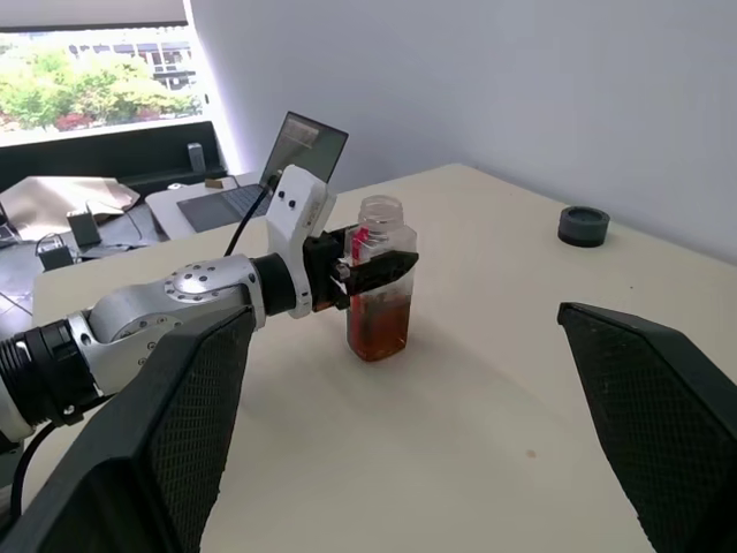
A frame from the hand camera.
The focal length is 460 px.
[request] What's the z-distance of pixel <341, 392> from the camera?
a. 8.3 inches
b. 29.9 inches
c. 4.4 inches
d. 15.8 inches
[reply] d
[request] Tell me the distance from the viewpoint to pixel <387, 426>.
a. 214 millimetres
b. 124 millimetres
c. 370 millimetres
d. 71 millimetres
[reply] c
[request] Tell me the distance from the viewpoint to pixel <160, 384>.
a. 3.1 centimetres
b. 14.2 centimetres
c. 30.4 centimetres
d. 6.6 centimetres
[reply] d
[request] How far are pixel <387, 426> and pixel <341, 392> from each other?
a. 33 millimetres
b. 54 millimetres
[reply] b
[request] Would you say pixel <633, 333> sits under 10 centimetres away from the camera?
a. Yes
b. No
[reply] a
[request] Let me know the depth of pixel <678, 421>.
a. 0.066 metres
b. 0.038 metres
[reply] a
